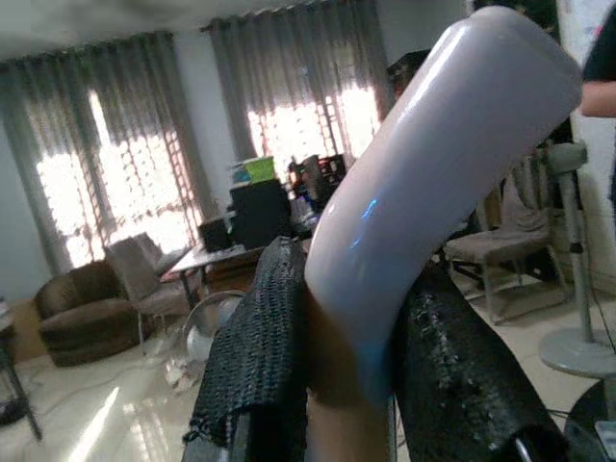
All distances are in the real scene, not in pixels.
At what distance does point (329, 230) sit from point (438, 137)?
2.6 cm

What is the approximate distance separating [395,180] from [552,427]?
54 mm

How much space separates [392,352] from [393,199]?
0.096 ft

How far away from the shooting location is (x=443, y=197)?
68mm

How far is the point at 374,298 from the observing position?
71 millimetres

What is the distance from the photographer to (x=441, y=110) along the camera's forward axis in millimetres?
67

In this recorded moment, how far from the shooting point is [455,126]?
66 millimetres

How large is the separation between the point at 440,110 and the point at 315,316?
1.74 inches

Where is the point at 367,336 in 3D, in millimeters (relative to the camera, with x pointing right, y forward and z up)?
(11, 74, -21)

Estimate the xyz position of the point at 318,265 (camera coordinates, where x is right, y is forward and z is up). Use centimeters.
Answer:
(0.2, 7.7, -0.8)

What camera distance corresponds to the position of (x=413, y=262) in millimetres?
70

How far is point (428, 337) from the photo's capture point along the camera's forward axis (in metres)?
0.063

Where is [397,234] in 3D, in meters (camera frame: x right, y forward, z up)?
(0.016, 0.068, -0.002)

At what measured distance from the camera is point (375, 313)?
0.072 metres

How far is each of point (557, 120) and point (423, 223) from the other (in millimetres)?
32

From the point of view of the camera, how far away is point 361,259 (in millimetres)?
70

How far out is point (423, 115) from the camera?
68mm

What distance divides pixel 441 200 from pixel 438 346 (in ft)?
0.081
